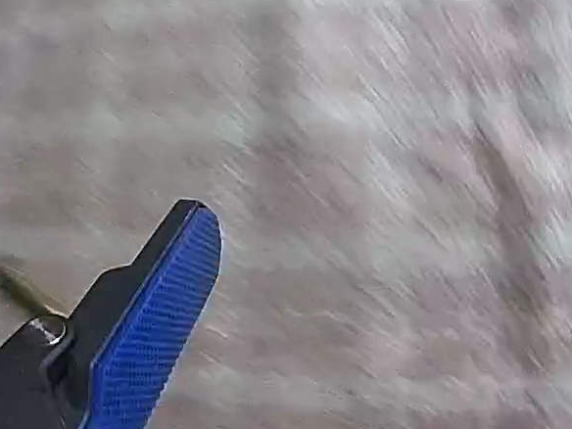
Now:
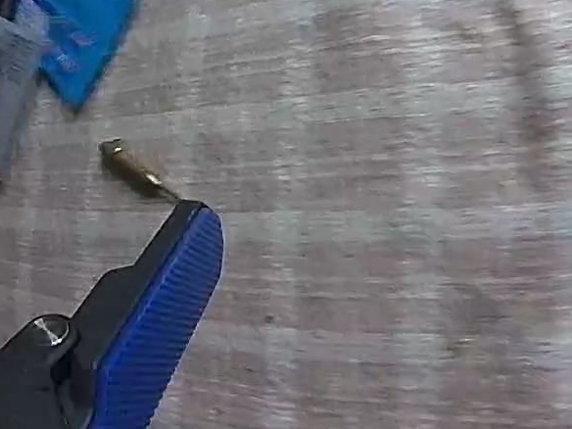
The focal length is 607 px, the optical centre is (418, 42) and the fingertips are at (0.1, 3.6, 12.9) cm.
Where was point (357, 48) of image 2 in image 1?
[301, 180]
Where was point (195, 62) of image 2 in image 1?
[100, 170]
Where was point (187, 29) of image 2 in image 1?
[91, 127]
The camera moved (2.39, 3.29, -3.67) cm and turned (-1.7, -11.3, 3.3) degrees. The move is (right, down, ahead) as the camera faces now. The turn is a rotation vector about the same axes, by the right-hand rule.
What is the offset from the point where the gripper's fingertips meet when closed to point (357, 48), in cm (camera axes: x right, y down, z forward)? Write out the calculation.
In image 1: (301, 180)
Lens distortion: small
Corrected for the turn = (301, 180) rotated by (1.7, 11.3, -3.3) degrees = (430, 162)
Parallax in y = 162 - 48 = 114 px
Pixels from centre = 162 - 42 = 120 px
Depth = (focal length * move down - pixels from centre * move ahead) / parallax = (607 * 3.29 - 120 * (-3.67)) / 114 = (1997.03 - (-440.4)) / 114 = 2437.43 / 114 = 21.4 cm
Right of the camera = (x - centre x) * depth / focal length = (357 - 418) * 21.4 / 607 = -2.2 cm
Down from the camera = (y - centre y) * depth / focal length = (48 - 42) * 21.4 / 607 = 0.2 cm
From the fingertips = (right, down, depth) - fingertips = (-2.2, 0.2, 21.4) - (0.1, 3.6, 12.9) = (-2.3, -3.4, 8.5) cm
Between the fingers? no
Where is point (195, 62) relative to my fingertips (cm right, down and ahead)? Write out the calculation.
In image 1: (100, 170)
Lens distortion: too large to triangulate
Depth: about 22.7 cm
Right of the camera: about -8.8 cm
Down from the camera: about 0.8 cm
From the fingertips = (right, down, depth) - fingertips = (-8.8, 0.8, 22.7) - (0.1, 3.6, 12.9) = (-8.9, -2.8, 9.8) cm
Between the fingers? no
